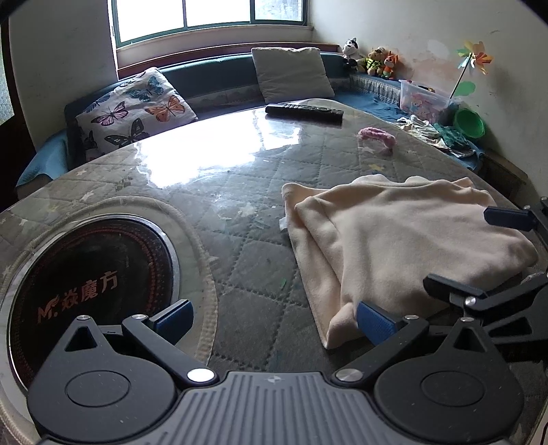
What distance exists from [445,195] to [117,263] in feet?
1.221

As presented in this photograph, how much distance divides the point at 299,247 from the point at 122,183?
0.924ft

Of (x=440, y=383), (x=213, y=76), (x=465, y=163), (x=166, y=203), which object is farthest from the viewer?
(x=213, y=76)

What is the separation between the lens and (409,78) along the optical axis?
1557mm

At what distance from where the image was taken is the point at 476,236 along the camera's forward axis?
204 mm

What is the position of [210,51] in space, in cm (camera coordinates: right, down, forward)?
(-56.4, -162.4, 169.2)

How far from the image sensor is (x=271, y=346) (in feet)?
0.540

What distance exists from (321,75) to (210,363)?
6.872ft

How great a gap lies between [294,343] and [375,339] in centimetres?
7.0

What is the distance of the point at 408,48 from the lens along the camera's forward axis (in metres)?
1.405

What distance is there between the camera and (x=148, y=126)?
3.783 ft

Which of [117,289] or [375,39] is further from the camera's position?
[375,39]

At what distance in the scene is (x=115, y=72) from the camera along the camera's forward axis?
119.8 cm

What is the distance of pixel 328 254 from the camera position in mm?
197

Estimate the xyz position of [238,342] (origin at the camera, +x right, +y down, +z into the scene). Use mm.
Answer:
(-26, 72, 167)

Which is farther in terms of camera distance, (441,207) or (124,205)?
(124,205)

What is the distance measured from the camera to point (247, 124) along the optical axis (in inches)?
17.77

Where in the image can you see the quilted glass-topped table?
(240,192)
